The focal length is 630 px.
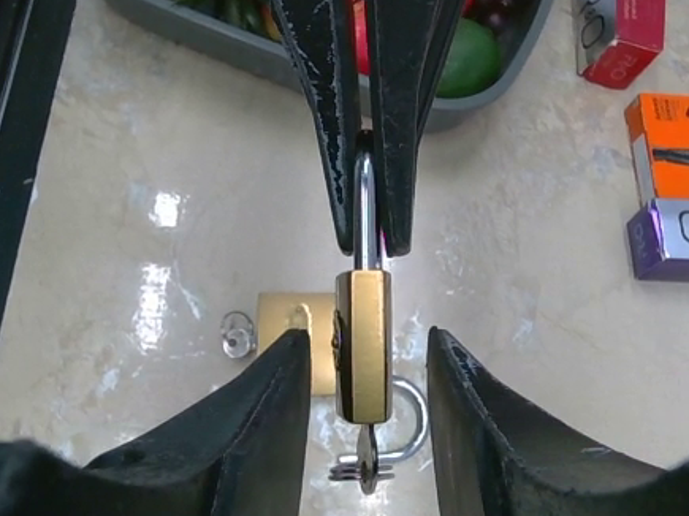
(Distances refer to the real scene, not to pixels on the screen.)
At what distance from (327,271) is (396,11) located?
1.036 ft

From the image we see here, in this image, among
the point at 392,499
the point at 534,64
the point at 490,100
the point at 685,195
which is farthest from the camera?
the point at 534,64

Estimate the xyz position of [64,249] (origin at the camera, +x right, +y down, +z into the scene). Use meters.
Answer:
(-0.188, -0.006, 0.425)

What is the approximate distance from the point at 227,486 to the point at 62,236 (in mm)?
401

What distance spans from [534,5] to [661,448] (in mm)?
329

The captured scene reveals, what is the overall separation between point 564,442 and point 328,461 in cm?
32.9

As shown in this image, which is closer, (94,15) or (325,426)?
(325,426)

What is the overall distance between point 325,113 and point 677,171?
1.348 feet

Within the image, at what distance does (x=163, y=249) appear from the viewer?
1.410 feet

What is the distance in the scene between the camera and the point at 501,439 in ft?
0.261

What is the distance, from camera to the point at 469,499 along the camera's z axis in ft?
0.281

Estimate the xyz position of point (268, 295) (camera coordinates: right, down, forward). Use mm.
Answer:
(-49, 24, 410)

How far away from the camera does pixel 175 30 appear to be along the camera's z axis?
0.463 meters

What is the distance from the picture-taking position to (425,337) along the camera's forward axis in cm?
42.0

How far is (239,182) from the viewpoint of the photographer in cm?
45.1

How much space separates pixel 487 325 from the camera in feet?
1.399

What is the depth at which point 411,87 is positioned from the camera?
0.129m

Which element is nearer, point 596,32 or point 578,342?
point 578,342

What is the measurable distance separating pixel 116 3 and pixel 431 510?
1.370 feet

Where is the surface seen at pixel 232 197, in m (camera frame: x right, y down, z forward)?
(-0.079, -0.043, 0.447)

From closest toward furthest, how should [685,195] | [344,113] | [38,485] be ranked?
[38,485]
[344,113]
[685,195]

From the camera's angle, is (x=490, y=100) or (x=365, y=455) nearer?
(x=365, y=455)

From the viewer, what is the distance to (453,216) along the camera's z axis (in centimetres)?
45.4
